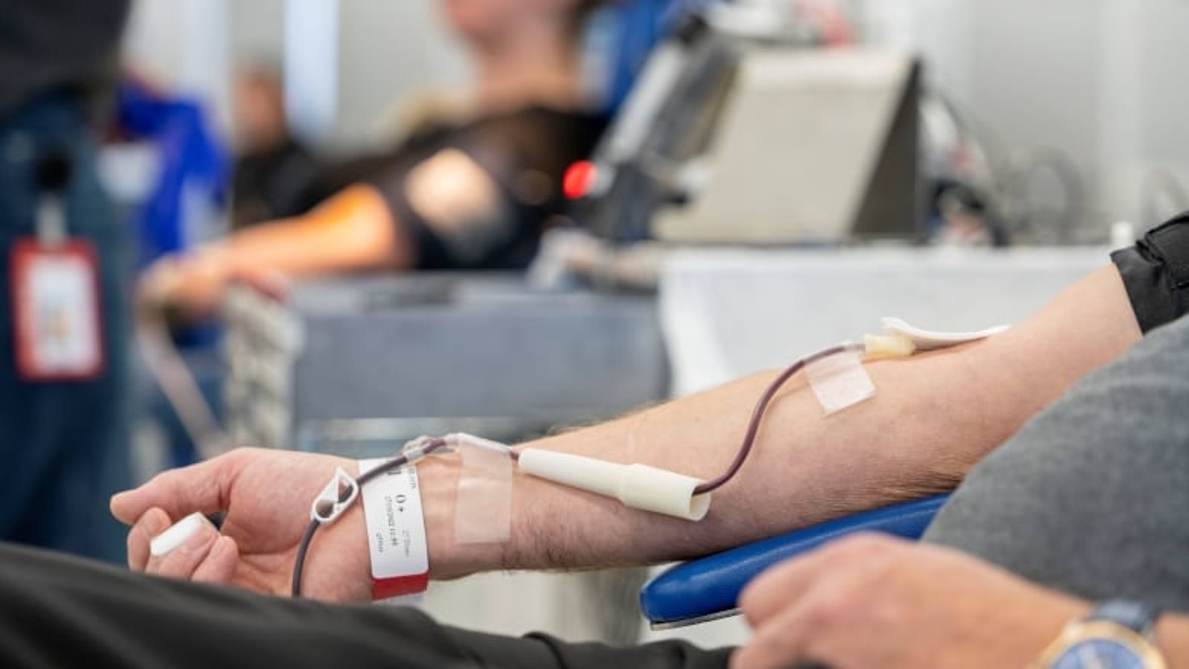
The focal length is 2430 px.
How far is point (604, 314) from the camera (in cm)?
197.4
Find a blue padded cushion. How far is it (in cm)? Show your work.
Location: (762, 553)
Opposite edges: (640, 605), (948, 496)
Size in pixels = √((948 - 640)² + (605 - 496)²) = 327 px
Actual size ≈ 15.0 cm
Distance from the camera = focal length × actual size / size in pixels = 2430 × 15.0 / 327 = 111.5 cm
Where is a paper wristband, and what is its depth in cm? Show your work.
Location: (395, 531)
Opposite edges: (384, 459), (401, 595)
Size in pixels = √((401 - 384)² + (595 - 459)²) = 137 px
Actual size ≈ 6.7 cm
Distance from the camera = focal length × actual size / size in pixels = 2430 × 6.7 / 137 = 118.8 cm
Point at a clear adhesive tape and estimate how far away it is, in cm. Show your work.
Location: (483, 491)
Opposite edges: (480, 439), (485, 543)
Size in pixels = √((485 - 480)² + (543 - 439)²) = 104 px
Actual size ≈ 5.2 cm
Distance from the camera = focal length × actual size / size in pixels = 2430 × 5.2 / 104 = 121.5 cm
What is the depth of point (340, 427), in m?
1.97
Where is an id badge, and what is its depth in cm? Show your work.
Location: (57, 311)
Opposite edges: (51, 246), (63, 380)
Size in pixels = √((63 - 51)² + (380 - 246)²) = 135 px
Actual size ≈ 11.7 cm
Distance from the camera = focal length × actual size / size in pixels = 2430 × 11.7 / 135 = 210.6 cm
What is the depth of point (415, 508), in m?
1.20
